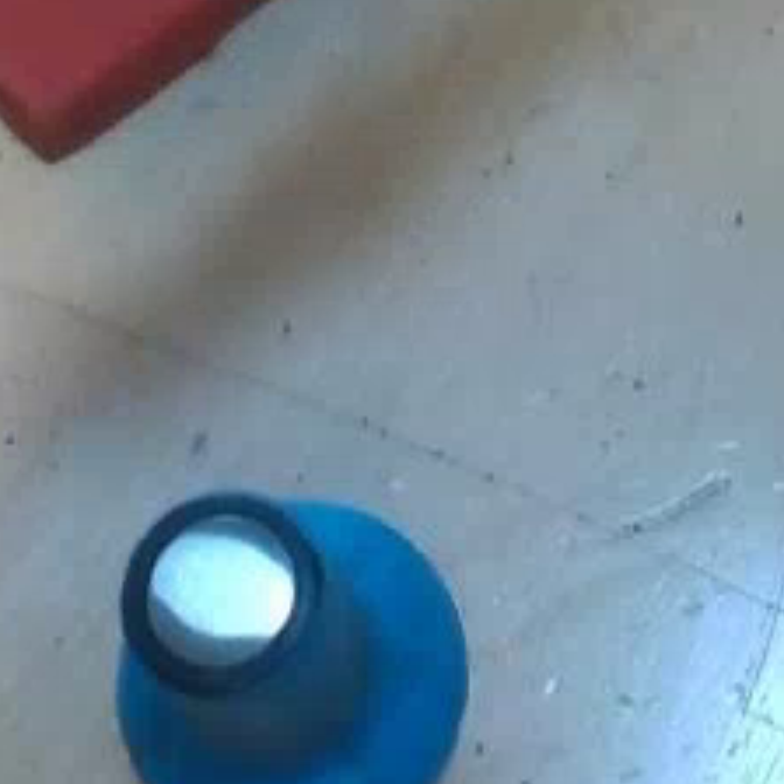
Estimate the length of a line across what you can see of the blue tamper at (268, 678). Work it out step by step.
Real size ≈ 5.1 cm
Edge pixels: (116, 672), (466, 688)
Apparent size = √((466 − 116)² + (688 − 672)²) = 350 px
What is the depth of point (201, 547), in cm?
25.7
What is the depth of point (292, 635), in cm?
25.3
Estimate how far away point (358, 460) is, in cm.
33.1
